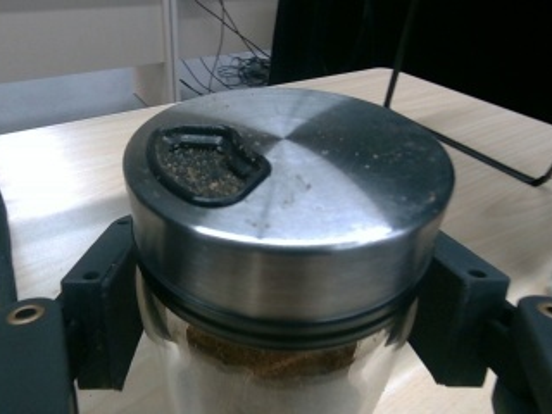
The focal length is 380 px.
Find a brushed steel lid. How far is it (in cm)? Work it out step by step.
Pixel: (290, 181)
Edges: (134, 212), (446, 205)
Span in the image = √((446 - 134)² + (212 - 205)²) = 312 px
Actual span ≈ 5.4 cm
Distance from the camera = focal length · actual span / span in the image = 380 · 5.4 / 312 = 6.6 cm
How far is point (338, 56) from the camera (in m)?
1.346
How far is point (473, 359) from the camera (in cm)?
7.6
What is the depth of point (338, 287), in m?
0.060
